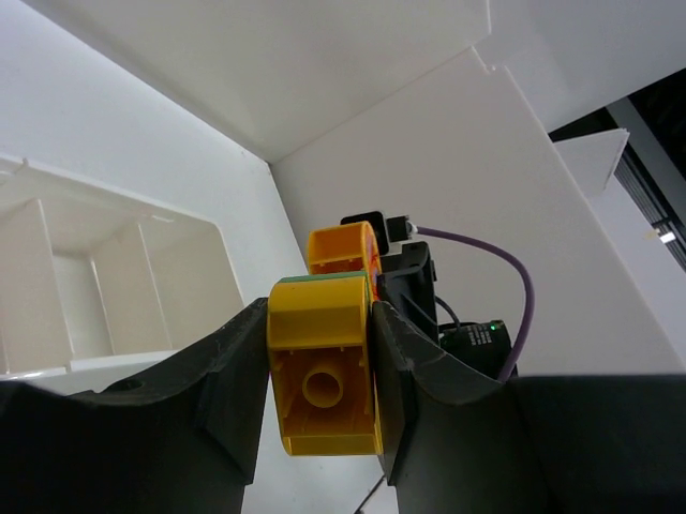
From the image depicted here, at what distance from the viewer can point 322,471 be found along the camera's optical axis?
595 millimetres

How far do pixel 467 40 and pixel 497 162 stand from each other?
26.1 centimetres

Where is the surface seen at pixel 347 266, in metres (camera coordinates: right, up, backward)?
(0.002, -0.002, -0.226)

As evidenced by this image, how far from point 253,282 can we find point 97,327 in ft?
0.992

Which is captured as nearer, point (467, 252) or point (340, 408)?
point (340, 408)

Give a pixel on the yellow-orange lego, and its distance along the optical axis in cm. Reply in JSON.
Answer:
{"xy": [341, 252], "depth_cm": 22.7}

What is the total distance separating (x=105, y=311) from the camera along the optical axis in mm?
374

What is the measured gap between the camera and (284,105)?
82.9 centimetres

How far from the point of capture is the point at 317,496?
56.0 cm

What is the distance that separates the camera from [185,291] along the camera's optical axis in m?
0.441

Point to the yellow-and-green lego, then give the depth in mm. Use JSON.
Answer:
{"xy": [322, 364], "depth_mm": 131}

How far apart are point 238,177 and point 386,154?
0.325m

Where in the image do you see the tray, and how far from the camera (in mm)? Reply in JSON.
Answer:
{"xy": [161, 230], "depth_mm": 407}

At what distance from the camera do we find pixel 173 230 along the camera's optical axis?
0.416m

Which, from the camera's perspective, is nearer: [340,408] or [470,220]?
[340,408]

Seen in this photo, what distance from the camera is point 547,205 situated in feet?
2.557

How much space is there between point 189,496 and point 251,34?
0.709 metres

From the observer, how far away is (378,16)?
704mm

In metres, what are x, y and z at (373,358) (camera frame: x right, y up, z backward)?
(0.009, -0.030, -0.133)

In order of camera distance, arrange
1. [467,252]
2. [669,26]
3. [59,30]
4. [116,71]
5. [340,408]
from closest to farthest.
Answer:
[340,408] < [59,30] < [116,71] < [467,252] < [669,26]
